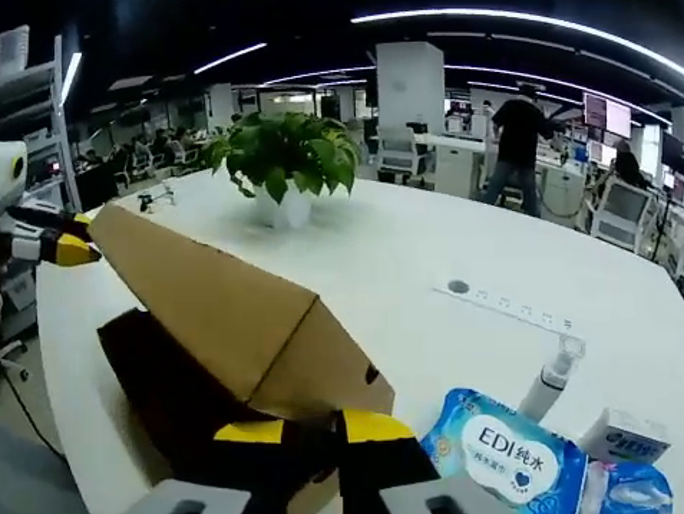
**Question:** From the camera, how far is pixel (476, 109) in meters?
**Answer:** 5.01 m.

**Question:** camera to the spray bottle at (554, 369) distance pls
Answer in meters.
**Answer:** 0.21 m.

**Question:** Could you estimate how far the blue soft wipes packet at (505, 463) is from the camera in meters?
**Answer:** 0.19 m.

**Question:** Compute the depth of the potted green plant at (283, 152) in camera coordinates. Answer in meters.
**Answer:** 0.63 m.

